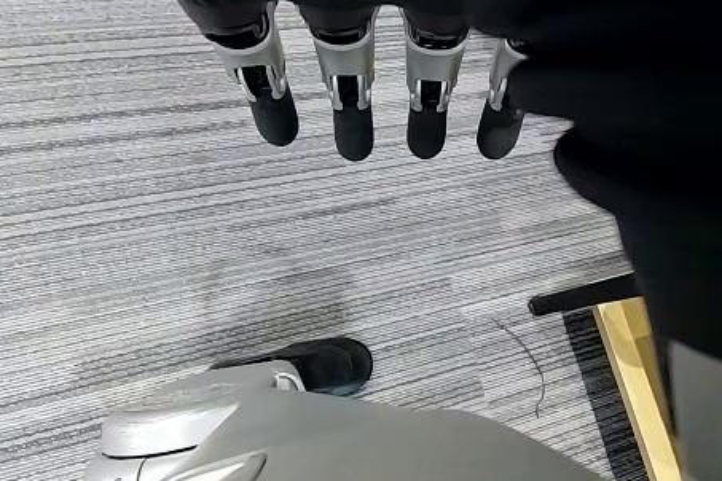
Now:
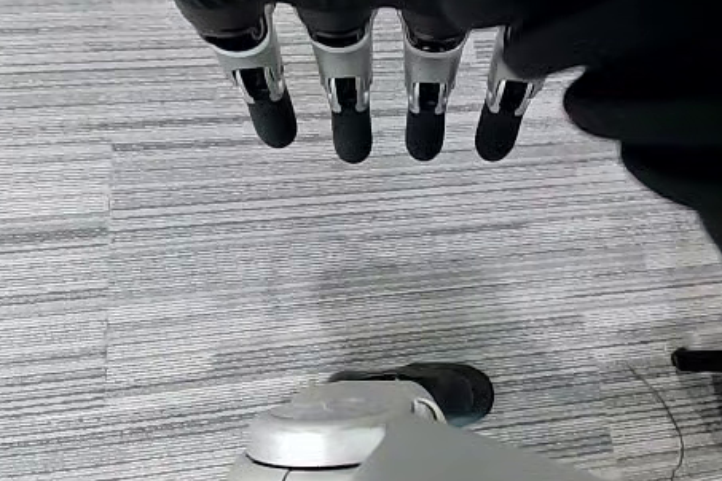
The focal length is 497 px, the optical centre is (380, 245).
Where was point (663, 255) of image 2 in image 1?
[516, 216]
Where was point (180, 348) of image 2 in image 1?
[39, 361]
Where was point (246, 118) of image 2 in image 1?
[93, 116]
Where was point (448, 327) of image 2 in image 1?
[326, 304]
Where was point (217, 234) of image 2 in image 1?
[70, 239]
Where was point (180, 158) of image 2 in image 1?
[22, 162]
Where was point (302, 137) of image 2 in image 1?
[157, 132]
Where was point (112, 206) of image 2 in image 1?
out of view
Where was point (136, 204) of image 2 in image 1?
out of view
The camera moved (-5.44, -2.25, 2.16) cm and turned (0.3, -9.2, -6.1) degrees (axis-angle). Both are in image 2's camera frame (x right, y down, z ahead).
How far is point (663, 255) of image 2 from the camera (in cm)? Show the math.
In image 1: (516, 216)
Lens distortion: small
Without the rotation = (516, 216) rotated by (-0.3, 9.2, 6.1) degrees = (609, 237)
Shift in x = 609 - 663 = -54 px
Pixels from centre = 609 - 380 = 229 px
Depth = (focal length * move right - pixels from centre * move ahead) / shift = (497 * (-5.44) - 229 * 2.16) / (-54) = (-2703.68 - 494.64) / (-54) = -3198.32 / (-54) = 59.2 cm
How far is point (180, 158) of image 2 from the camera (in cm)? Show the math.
In image 1: (22, 162)
Lens distortion: small
Without the rotation = (22, 162) rotated by (-0.3, 9.2, 6.1) degrees = (141, 142)
Shift in x = 141 - 180 = -39 px
Pixels from centre = 141 - 380 = -239 px
Depth = (focal length * move right - pixels from centre * move ahead) / shift = (497 * (-5.44) - (-239) * 2.16) / (-39) = (-2703.68 - (-516.24)) / (-39) = -2187.44 / (-39) = 56.1 cm
